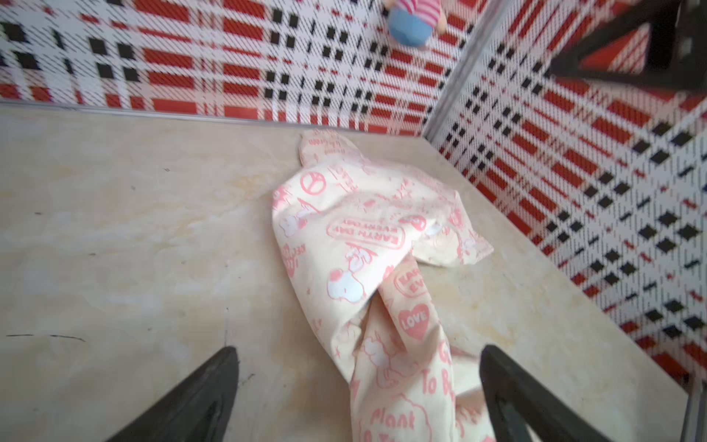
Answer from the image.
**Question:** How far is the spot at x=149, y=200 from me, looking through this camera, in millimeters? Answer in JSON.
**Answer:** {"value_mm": 300}

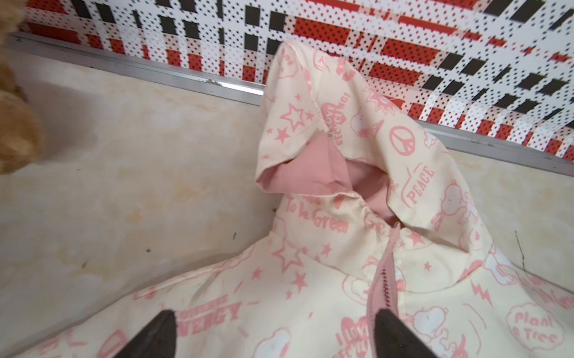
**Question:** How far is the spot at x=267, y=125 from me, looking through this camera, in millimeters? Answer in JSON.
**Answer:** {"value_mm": 229}

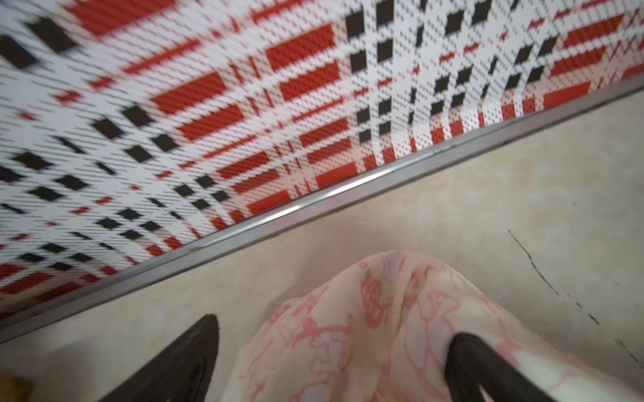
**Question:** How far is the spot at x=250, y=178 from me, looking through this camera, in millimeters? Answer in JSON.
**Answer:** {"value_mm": 324}

